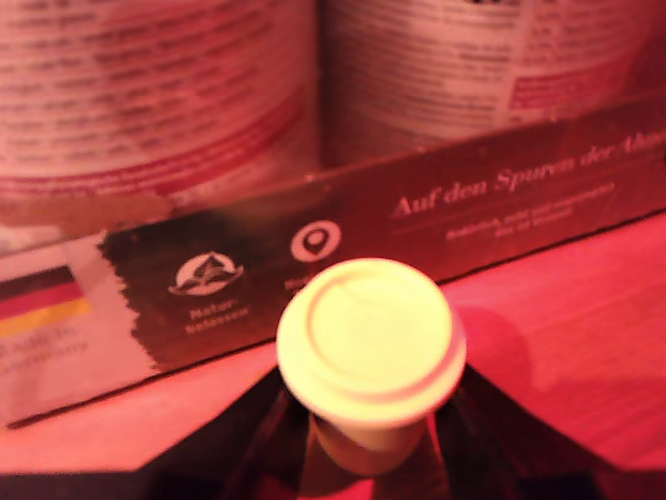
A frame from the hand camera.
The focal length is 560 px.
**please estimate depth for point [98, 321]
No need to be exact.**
126 mm

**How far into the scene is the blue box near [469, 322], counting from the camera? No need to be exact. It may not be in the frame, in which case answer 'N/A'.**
N/A

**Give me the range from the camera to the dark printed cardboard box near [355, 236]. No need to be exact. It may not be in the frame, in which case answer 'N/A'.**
141 mm

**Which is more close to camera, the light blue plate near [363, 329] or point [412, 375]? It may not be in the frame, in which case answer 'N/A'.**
N/A

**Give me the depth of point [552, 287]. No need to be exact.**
173 mm

